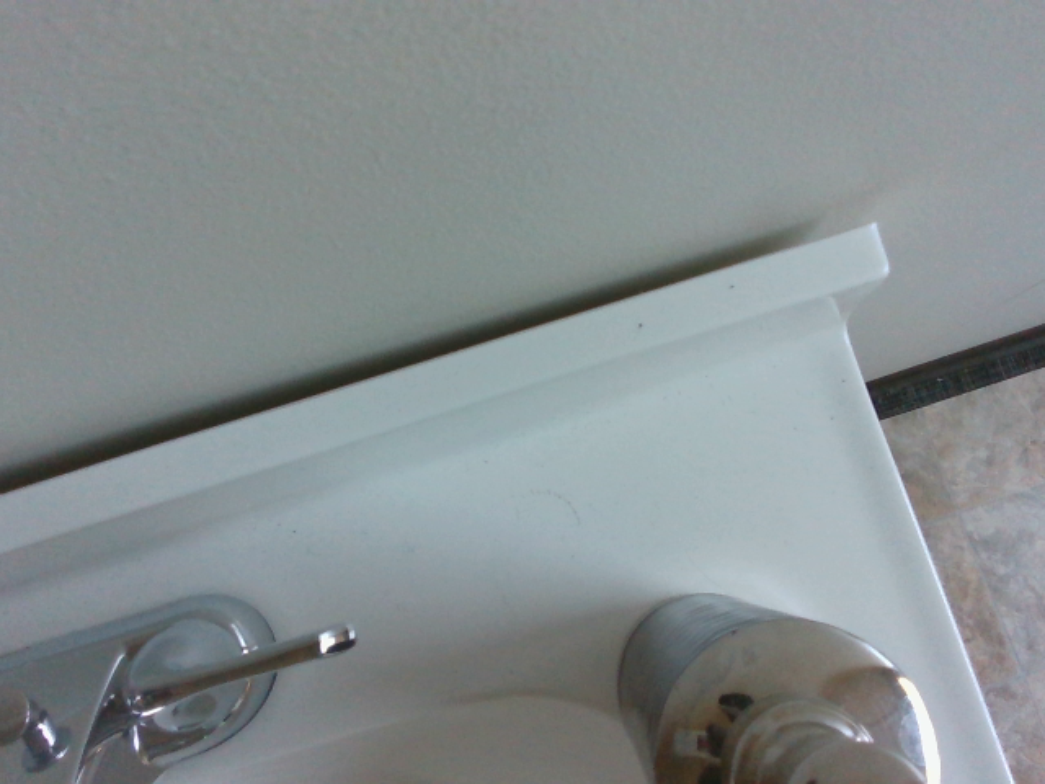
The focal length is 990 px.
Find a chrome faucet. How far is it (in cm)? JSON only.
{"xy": [139, 693], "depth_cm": 29.6}
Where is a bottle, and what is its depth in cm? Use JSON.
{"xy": [738, 693], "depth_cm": 21.8}
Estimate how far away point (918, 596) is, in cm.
36.1
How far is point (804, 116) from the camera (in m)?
0.233
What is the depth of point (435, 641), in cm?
35.8
